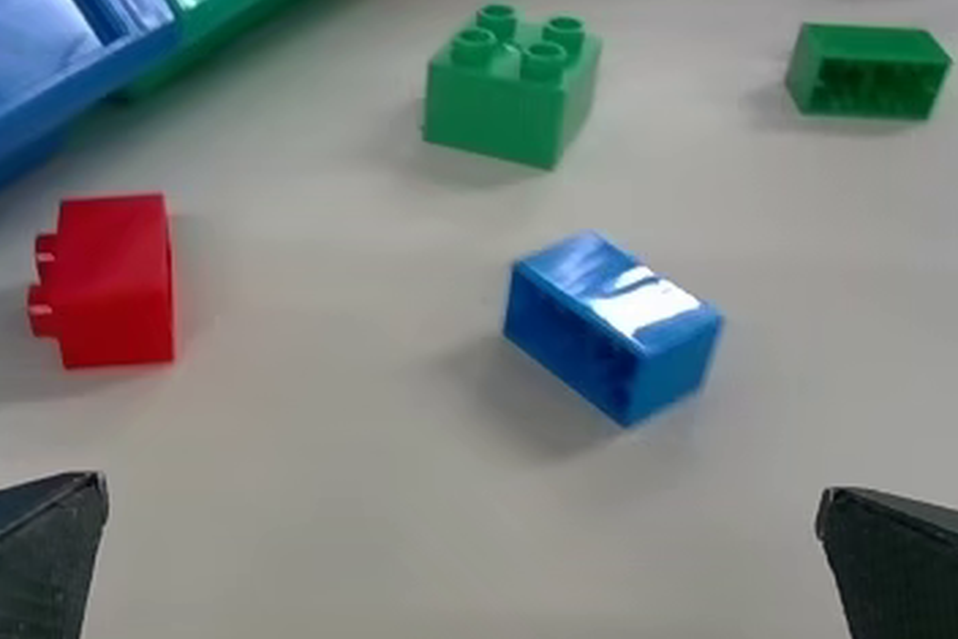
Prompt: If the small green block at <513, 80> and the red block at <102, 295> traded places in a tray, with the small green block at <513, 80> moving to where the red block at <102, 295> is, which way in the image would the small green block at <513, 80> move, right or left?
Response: left

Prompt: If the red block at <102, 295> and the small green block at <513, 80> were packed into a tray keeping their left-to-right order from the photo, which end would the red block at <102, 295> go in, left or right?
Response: left

